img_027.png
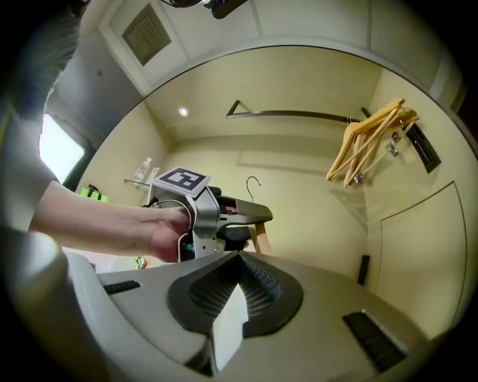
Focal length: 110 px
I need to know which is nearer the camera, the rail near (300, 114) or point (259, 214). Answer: point (259, 214)
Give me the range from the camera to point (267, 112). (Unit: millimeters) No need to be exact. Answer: approx. 474 millimeters
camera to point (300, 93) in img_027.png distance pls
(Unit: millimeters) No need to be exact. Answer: approx. 470 millimeters
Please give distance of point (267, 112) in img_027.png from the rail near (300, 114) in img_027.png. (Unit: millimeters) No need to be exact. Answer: approx. 152 millimeters
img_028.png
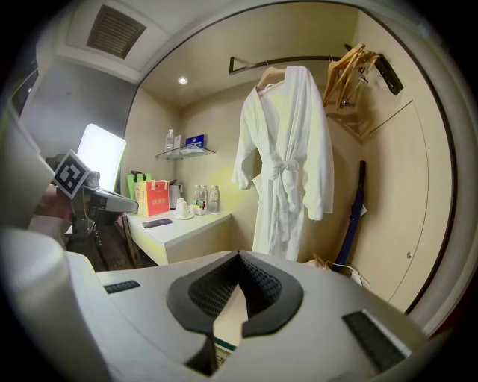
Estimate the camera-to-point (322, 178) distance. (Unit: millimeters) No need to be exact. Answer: approx. 303 millimeters
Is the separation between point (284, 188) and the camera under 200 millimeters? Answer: no
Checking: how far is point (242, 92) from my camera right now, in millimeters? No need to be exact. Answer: approx. 779 millimeters
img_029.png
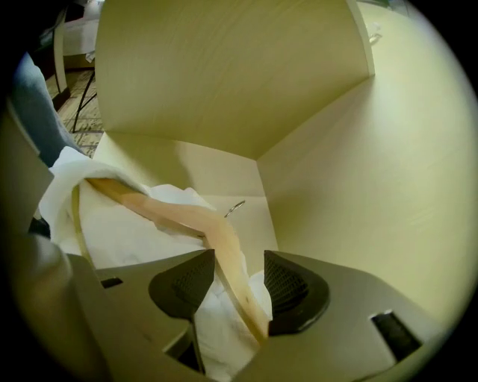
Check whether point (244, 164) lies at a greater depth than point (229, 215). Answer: yes
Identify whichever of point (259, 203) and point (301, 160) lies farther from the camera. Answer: point (259, 203)
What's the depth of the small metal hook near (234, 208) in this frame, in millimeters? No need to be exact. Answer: approx. 356 millimeters
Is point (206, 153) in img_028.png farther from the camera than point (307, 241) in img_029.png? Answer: yes
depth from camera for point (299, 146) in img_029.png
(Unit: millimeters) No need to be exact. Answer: approx. 337 millimeters
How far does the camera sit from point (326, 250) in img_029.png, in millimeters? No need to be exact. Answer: approx. 257 millimeters
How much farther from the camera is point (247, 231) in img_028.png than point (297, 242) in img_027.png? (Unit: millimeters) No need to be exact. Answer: 380 millimeters
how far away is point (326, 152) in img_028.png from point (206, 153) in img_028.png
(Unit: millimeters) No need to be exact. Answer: approx. 887 millimeters
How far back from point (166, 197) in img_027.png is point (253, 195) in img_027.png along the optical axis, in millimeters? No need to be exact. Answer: approx. 486 millimeters
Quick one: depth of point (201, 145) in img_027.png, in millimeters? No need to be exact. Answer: approx. 947 millimeters
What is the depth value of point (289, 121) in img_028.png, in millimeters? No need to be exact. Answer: approx. 366 millimeters
